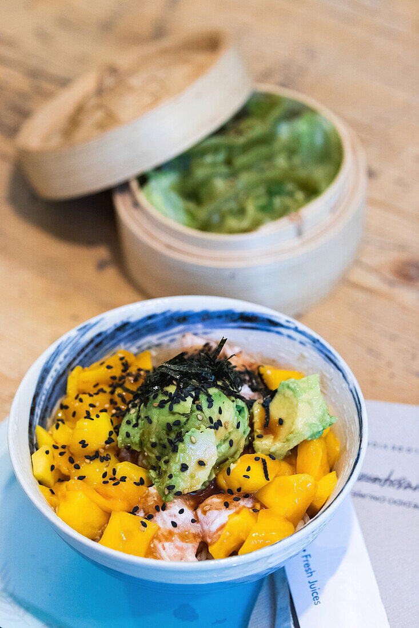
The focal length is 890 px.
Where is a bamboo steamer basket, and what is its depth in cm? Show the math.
Location: (164, 128)
Edges: (59, 93), (341, 274)
Size in the image = √((341 − 59)² + (274 − 93)²) = 335 px
True size ≈ 19.7 cm
Depth = focal length × true size / size in the image = 890 × 19.7 / 335 = 52.3 cm
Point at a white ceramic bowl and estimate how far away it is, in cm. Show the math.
Location: (167, 331)
Edges: (11, 409), (365, 419)
Size in the image = √((365 − 11)² + (419 − 409)²) = 354 px
True size ≈ 15.9 cm
Depth = focal length × true size / size in the image = 890 × 15.9 / 354 = 40.0 cm
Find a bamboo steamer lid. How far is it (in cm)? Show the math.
Location: (131, 113)
Edges: (24, 170), (239, 57)
Size in the image = √((239 − 24)² + (170 − 57)²) = 243 px
True size ≈ 14.8 cm
Depth = focal length × true size / size in the image = 890 × 14.8 / 243 = 54.2 cm
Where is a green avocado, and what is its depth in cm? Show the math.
Location: (186, 438)
Edges: (120, 446), (248, 425)
Size in the image = √((248 − 120)² + (446 − 425)²) = 130 px
True size ≈ 5.3 cm
Depth = focal length × true size / size in the image = 890 × 5.3 / 130 = 36.3 cm
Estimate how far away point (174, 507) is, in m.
0.36
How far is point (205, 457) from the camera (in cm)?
35.4
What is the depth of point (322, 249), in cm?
50.0
